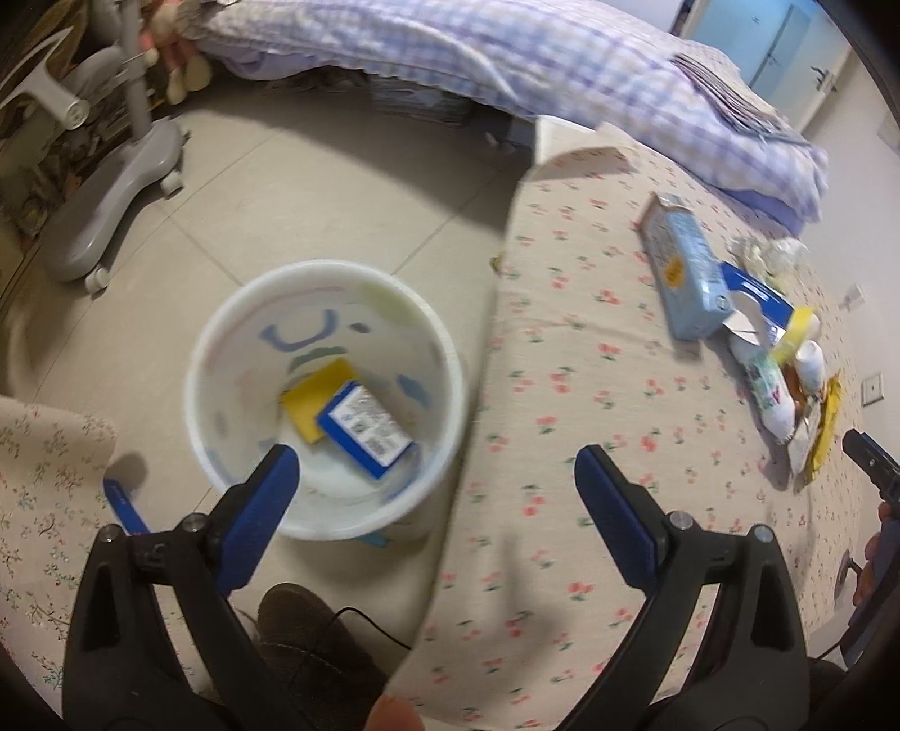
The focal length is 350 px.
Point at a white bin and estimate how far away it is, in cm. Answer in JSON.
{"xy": [236, 359], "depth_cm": 23.7}
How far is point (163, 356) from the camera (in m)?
0.493
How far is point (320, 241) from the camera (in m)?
0.607
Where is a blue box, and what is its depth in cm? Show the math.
Location: (366, 430)
Edge pixels: (331, 398), (397, 460)
Size in the image = √((397 - 331)² + (460 - 398)²) = 91 px
Real size ≈ 9.0 cm
Depth = focal length · real size / size in the image = 350 · 9.0 / 91 = 34.6 cm
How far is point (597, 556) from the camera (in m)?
0.163
